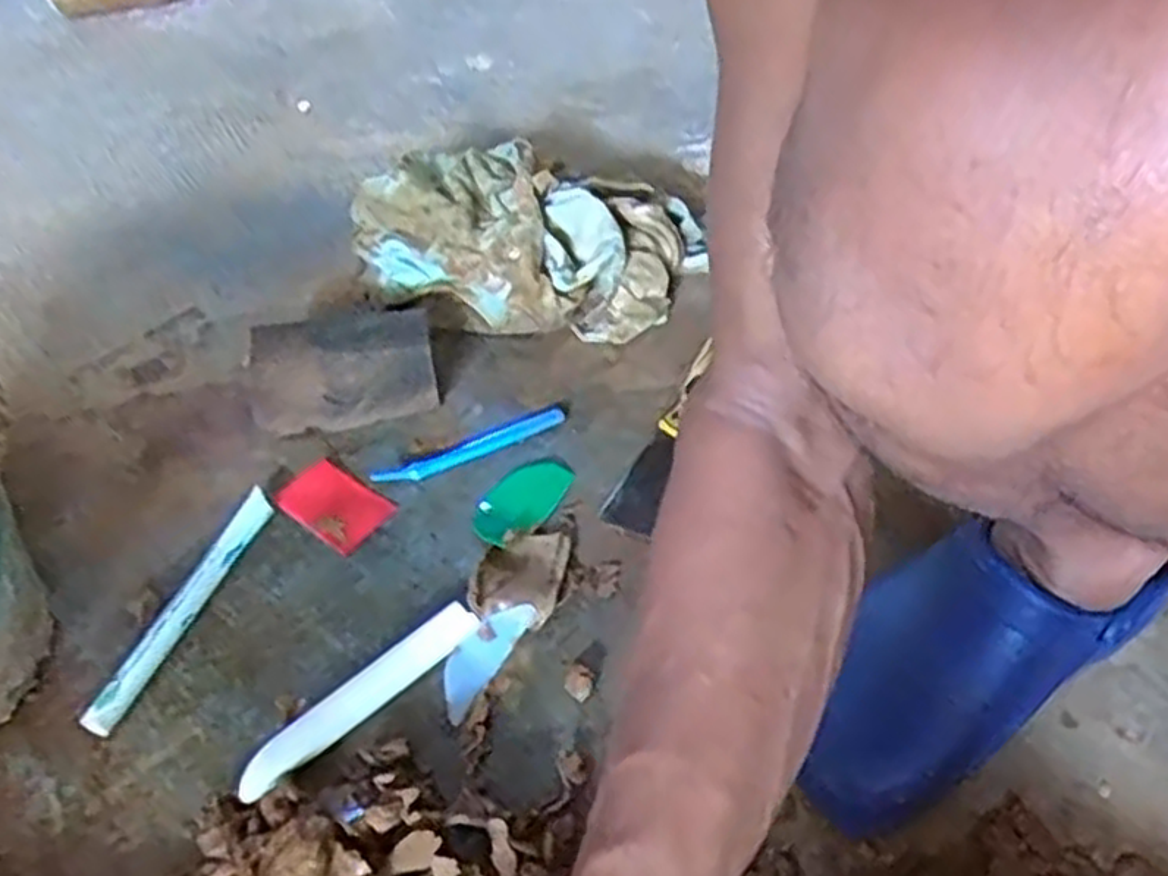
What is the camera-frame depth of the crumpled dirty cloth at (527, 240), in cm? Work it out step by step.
Opposite edges: (358, 186), (673, 301)
True size across the line of sight ≈ 25.9 cm
Apparent size = √((673 − 358)² + (301 − 186)²) = 335 px
Focal length ≈ 970 px
Depth = focal length × true size ÷ apparent size = 970 × 25.9 ÷ 335 = 75.0 cm
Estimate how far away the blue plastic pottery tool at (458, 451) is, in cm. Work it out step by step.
Opposite edges: (374, 482), (566, 410)
True size across the line of sight ≈ 13.9 cm
Apparent size = √((566 − 374)² + (482 − 410)²) = 205 px
Depth = focal length × true size ÷ apparent size = 970 × 13.9 ÷ 205 = 65.8 cm
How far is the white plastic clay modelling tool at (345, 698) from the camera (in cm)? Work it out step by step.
Opposite edges: (235, 791), (472, 613)
True size across the line of sight ≈ 16.3 cm
Apparent size = √((472 − 235)² + (791 − 613)²) = 296 px
Depth = focal length × true size ÷ apparent size = 970 × 16.3 ÷ 296 = 53.4 cm
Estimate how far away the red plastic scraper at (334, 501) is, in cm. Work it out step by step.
Opposite edges: (295, 475), (373, 533)
True size across the line of sight ≈ 6.3 cm
Apparent size = √((373 − 295)² + (533 − 475)²) = 97 px
Depth = focal length × true size ÷ apparent size = 970 × 6.3 ÷ 97 = 63.0 cm
